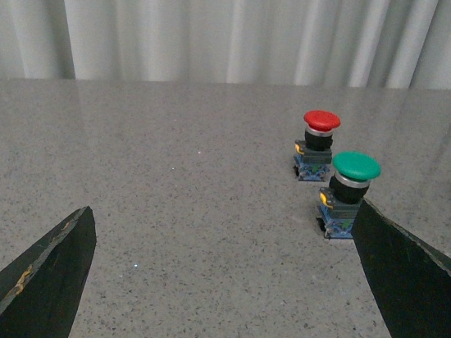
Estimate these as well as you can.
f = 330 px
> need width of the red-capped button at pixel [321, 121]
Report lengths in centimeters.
3.6
